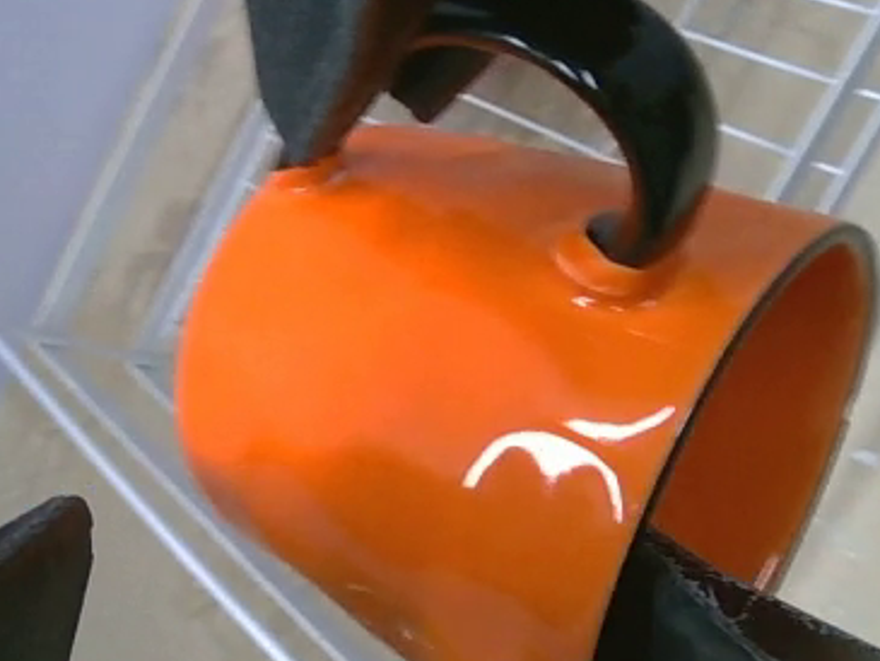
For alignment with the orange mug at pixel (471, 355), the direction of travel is right.
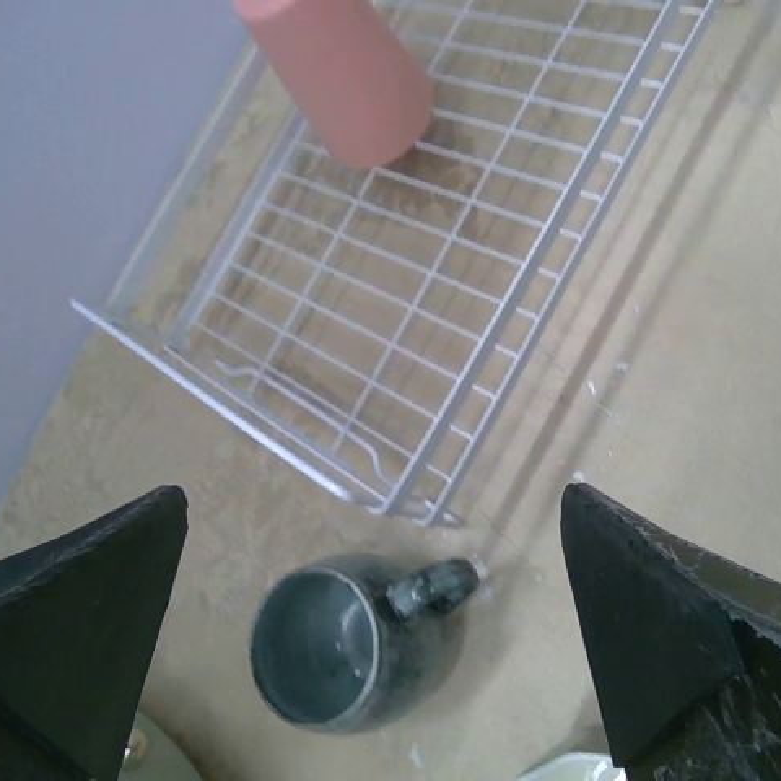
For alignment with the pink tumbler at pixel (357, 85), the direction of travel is left.
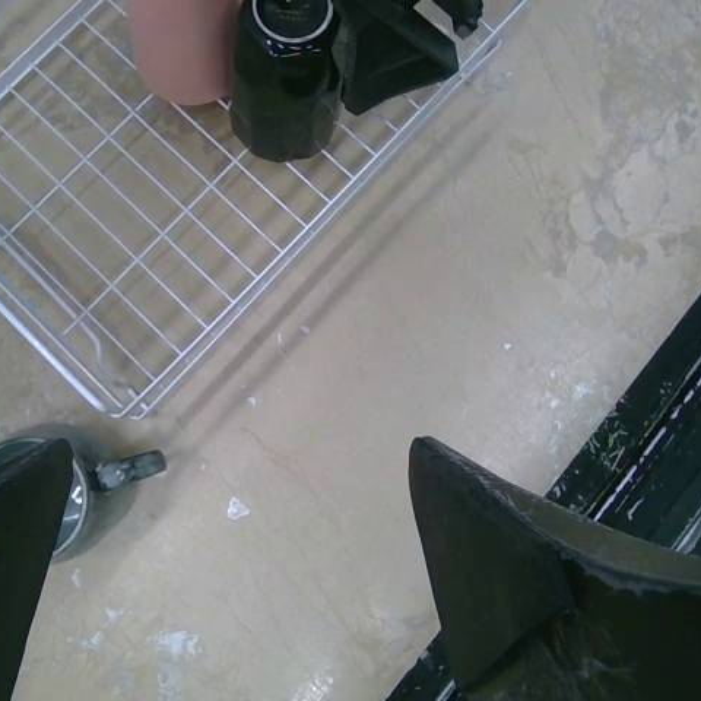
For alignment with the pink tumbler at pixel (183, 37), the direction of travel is left.
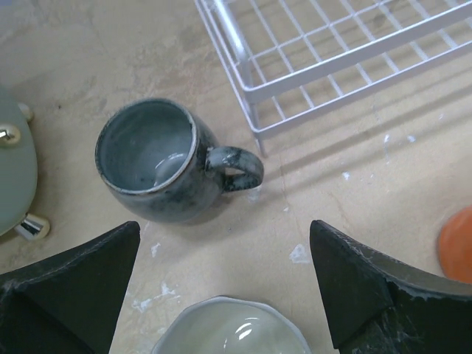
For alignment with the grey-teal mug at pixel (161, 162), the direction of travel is left.
